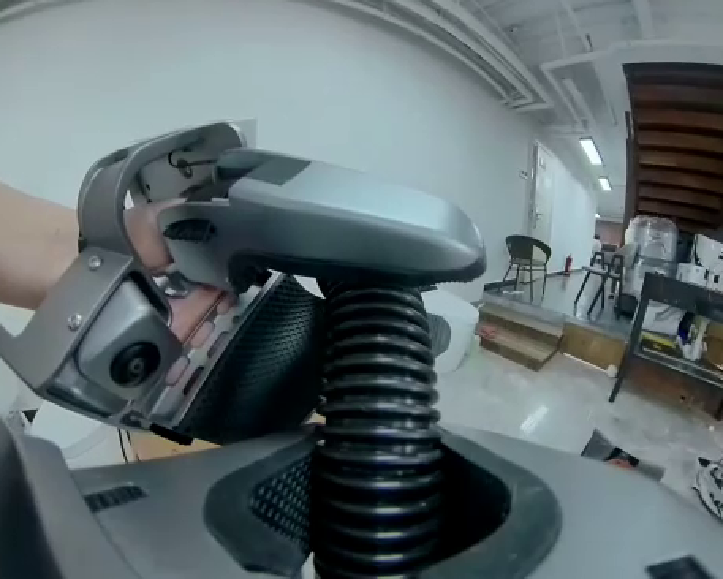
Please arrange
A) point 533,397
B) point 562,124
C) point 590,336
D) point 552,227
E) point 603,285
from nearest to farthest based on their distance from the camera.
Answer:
point 533,397
point 590,336
point 603,285
point 562,124
point 552,227

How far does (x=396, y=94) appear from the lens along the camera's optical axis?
1.475 metres

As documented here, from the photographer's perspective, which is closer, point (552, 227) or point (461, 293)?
point (461, 293)

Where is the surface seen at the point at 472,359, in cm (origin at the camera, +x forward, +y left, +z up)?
(165.5, -83.9, -53.3)

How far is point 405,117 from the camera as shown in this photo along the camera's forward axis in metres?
1.556

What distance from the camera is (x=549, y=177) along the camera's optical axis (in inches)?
112.58

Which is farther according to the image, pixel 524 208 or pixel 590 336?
pixel 524 208

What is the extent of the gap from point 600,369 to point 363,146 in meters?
2.474

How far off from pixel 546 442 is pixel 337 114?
7.125ft

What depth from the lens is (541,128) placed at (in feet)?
8.531

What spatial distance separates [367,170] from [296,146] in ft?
1.588

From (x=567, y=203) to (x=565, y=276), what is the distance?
1.487 metres

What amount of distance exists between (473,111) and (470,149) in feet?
1.348

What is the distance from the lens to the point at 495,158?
217.5 cm

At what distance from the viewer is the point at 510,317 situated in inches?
77.45

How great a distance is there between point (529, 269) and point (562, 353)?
1.013 meters

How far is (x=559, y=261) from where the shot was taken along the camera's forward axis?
3689mm

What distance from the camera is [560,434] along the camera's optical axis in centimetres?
86.1

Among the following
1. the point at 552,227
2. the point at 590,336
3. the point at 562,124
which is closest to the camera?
the point at 590,336

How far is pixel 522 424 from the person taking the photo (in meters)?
0.978

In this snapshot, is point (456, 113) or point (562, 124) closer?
point (456, 113)

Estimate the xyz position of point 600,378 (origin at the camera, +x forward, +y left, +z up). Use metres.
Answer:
(1.224, -1.784, -0.653)

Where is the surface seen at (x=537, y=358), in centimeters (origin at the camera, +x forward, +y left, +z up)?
(144.3, -128.0, -49.5)
